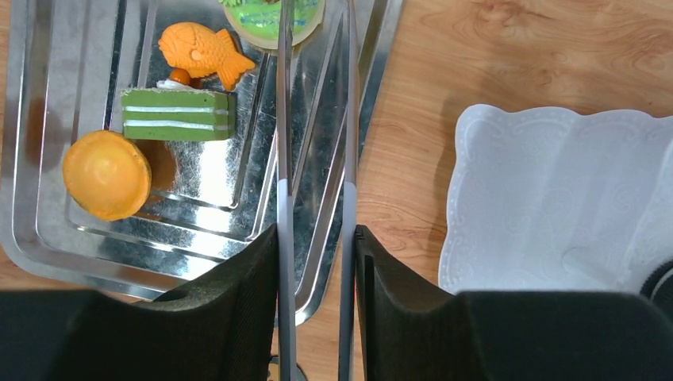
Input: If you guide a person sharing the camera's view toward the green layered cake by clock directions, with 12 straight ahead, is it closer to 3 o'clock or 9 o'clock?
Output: 9 o'clock
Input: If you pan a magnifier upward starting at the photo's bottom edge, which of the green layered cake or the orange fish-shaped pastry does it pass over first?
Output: the green layered cake
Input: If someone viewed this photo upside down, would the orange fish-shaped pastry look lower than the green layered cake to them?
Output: yes
